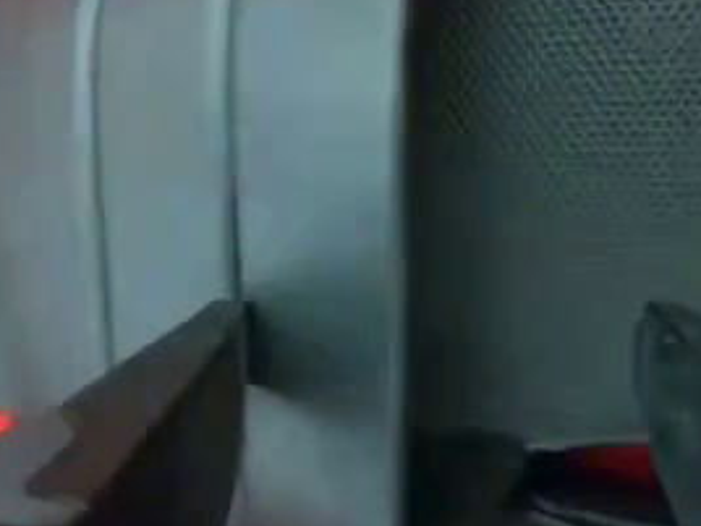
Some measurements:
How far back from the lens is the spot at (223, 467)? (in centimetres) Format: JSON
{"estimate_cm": 9.2}
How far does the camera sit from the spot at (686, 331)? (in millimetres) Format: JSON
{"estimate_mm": 93}
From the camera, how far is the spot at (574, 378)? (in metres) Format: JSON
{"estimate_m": 0.140}
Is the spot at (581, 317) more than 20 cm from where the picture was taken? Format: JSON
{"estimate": false}
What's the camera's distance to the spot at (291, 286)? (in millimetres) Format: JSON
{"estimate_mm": 108}
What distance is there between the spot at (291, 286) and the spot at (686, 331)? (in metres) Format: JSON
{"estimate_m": 0.047}
